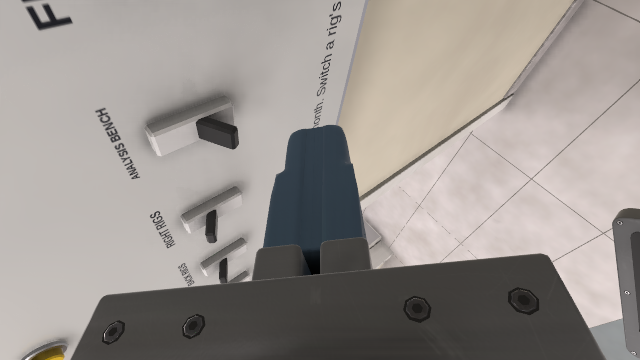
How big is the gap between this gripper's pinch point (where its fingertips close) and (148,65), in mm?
94

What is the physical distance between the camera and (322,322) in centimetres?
6.1

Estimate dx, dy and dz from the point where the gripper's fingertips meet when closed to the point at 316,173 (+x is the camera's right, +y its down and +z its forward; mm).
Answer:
(-3, 4, -31)

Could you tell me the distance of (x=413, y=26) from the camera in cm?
45.5

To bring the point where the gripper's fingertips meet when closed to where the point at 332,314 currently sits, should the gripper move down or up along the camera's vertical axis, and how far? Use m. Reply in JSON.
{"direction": "down", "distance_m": 0.031}

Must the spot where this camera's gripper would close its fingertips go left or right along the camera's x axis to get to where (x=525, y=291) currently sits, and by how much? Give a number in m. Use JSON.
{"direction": "right", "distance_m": 0.034}

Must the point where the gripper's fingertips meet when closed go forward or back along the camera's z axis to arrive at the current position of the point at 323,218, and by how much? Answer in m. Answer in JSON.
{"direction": "back", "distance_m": 0.045}

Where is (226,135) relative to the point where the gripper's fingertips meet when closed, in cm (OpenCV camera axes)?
(-5.3, -1.8, 4.8)

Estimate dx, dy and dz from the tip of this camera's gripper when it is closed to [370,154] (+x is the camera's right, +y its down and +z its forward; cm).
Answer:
(10.4, -4.7, 56.1)

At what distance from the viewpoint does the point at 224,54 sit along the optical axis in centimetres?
17.4

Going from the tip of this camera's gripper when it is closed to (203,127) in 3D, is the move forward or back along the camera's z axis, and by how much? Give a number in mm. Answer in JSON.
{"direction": "forward", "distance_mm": 49}

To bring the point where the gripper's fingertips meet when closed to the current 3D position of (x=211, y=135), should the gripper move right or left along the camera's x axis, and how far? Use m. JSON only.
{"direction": "left", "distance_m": 0.062}

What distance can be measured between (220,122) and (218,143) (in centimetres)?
1.3

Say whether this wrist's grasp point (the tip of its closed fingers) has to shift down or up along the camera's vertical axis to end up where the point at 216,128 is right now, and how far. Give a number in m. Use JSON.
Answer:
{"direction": "up", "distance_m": 0.022}

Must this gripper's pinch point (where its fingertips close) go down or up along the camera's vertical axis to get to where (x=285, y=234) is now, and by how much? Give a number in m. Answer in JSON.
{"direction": "down", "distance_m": 0.020}

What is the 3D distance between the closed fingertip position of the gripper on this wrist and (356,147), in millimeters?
493

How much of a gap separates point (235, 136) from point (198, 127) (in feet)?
0.069

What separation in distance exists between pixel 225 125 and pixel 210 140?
0.015 m

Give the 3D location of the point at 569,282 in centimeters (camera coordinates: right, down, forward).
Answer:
(106.8, 43.9, 141.7)

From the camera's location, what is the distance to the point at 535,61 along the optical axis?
1096 mm
